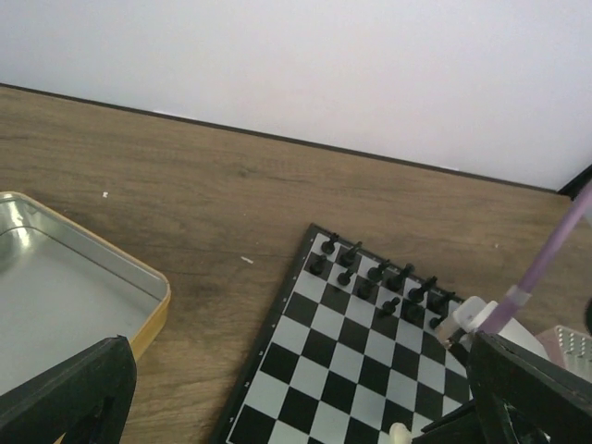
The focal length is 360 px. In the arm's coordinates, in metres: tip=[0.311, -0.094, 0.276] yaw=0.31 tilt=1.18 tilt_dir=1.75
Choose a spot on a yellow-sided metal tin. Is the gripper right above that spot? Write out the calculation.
Yellow-sided metal tin: pixel (83, 278)
Going straight down, the gripper lands: below the picture
Gap right in the picture ~ -0.139 m
Gap up in the picture ~ 0.158 m
Picture right, in the arm's axes = (cos(yaw), sin(yaw)) = (cos(0.31), sin(0.31)) = (0.952, 0.305)
Picture up, in the arm's axes = (-sin(yaw), cos(yaw)) = (-0.305, 0.952)
Move = gap right * picture right + gap up * picture up = -0.139 * (0.952, 0.305) + 0.158 * (-0.305, 0.952) = (-0.181, 0.108) m
Target = tip + move = (0.311, -0.094) + (-0.181, 0.108) = (0.130, 0.014) m
Distance to move = sqrt((-0.181)**2 + 0.108**2) = 0.211 m
Lined up (within 0.02 m)? 0.211 >= 0.02, so no
